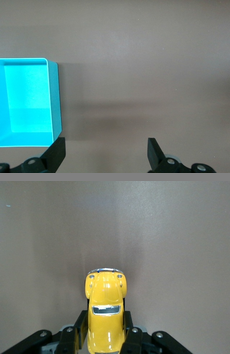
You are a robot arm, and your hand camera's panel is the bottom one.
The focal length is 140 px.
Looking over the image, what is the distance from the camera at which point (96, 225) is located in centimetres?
17.3

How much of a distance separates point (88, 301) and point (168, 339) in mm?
90

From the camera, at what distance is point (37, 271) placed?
0.180m

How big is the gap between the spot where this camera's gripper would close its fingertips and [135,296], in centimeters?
4.6

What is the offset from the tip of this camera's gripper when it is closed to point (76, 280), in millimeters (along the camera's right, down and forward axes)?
(-41, -44, 17)

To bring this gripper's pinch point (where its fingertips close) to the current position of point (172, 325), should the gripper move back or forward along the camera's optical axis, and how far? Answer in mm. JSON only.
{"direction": "forward", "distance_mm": 20}

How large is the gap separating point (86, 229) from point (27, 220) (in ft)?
0.249

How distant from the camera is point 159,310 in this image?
182 millimetres

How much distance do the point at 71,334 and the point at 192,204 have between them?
19.3 centimetres

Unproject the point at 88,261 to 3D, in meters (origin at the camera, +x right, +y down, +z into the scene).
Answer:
(-0.035, -0.008, 0.178)

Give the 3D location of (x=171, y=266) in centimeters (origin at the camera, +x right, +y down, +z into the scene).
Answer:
(7.1, -0.2, 17.7)

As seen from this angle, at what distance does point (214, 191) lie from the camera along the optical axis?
16.8cm

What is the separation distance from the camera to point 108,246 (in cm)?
17.6

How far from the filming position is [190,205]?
0.170 m

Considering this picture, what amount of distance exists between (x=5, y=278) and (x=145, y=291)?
0.185 meters

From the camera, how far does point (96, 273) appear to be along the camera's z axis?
0.155 m

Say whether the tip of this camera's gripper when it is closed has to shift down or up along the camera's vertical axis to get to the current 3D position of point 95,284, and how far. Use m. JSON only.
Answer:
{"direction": "up", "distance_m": 0.043}

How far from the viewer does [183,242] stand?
174mm

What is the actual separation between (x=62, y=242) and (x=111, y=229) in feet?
0.209

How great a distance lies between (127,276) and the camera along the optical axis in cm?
17.9

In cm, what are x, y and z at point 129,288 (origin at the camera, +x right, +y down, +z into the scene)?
(1.8, 2.6, 18.0)

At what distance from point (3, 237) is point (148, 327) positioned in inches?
8.77
